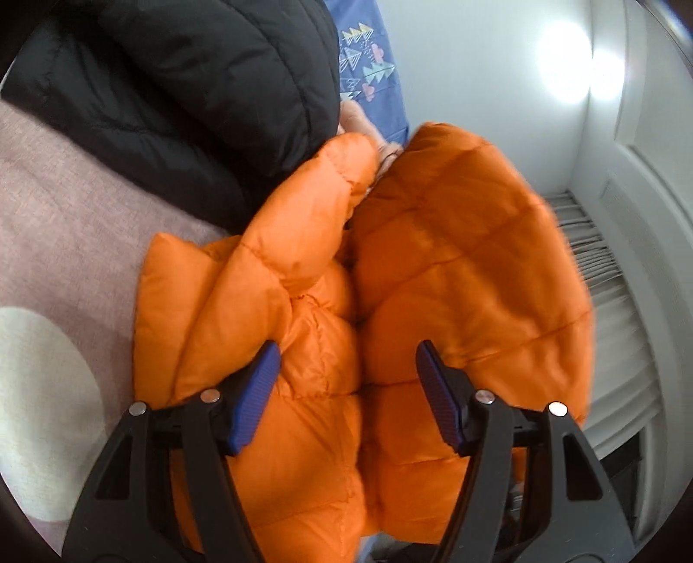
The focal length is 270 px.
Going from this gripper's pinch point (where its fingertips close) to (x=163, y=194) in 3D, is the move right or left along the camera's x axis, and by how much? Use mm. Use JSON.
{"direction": "left", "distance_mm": 102}

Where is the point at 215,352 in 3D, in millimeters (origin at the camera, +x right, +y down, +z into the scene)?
(-50, 30, 90)

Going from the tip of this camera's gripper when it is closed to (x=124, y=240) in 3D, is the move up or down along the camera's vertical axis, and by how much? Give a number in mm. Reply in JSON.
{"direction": "up", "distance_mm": 51}

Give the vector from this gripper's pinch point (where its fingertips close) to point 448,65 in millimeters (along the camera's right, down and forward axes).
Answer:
(530, -1123, 851)

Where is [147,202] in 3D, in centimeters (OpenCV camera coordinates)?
(-10.6, -3.8, 10.9)

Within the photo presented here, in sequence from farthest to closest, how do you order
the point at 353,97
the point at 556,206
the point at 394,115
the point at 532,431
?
the point at 556,206, the point at 394,115, the point at 353,97, the point at 532,431

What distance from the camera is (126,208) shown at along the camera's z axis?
0.311 feet

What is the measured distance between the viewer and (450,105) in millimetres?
1185

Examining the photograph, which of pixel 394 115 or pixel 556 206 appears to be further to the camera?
pixel 556 206

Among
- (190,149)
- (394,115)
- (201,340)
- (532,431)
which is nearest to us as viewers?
(532,431)

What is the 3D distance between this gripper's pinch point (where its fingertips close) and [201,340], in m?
0.070

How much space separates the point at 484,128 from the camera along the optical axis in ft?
4.289

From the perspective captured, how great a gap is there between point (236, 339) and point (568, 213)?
242.4cm

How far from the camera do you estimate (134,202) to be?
0.100m

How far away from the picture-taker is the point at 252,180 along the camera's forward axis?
160mm

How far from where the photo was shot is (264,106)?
120 mm

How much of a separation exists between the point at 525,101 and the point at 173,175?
73.75 inches

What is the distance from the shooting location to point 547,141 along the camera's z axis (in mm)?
1318

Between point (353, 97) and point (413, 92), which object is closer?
point (353, 97)

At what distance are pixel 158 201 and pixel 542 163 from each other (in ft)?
7.344

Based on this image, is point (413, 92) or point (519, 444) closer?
point (519, 444)

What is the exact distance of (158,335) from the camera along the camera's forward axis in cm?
9.0

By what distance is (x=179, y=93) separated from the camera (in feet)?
0.297

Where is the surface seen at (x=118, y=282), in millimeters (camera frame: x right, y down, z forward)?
(-102, 3, 86)

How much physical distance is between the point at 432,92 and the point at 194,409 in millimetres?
1549

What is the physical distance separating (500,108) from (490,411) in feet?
5.807

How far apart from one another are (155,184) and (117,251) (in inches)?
1.78
